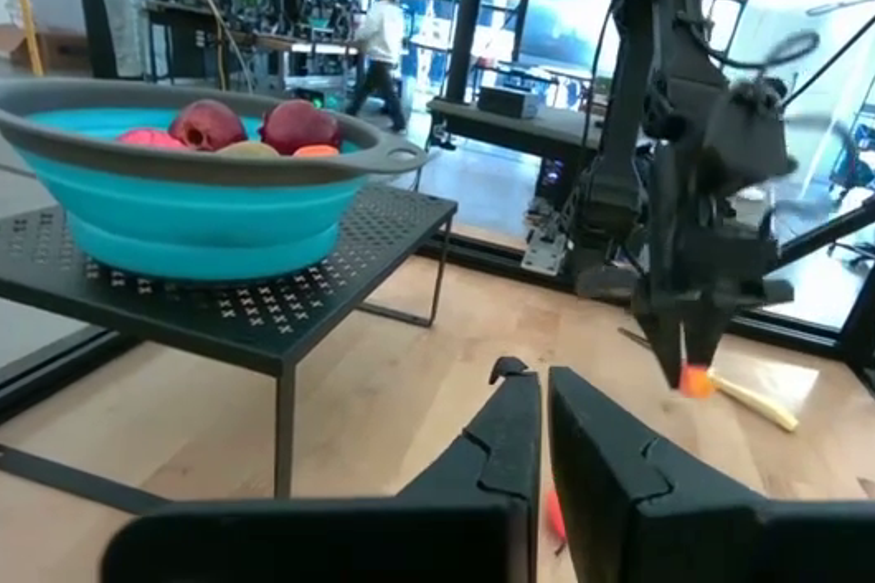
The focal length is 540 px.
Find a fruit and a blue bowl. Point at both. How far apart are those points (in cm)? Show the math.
Fruit: pixel (208, 129), depth ≈ 32.8 cm
Blue bowl: pixel (182, 213), depth ≈ 24.0 cm
Difference across the image ≈ 7.4 cm
Depth difference = 32.8 − 24.0 = 8.8 cm
Total distance = √(difference across the image² + depth difference²) = √(7.4² + 8.8²) = 11.5 cm
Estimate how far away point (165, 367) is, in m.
0.43
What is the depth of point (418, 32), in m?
4.62
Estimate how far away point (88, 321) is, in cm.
25.6
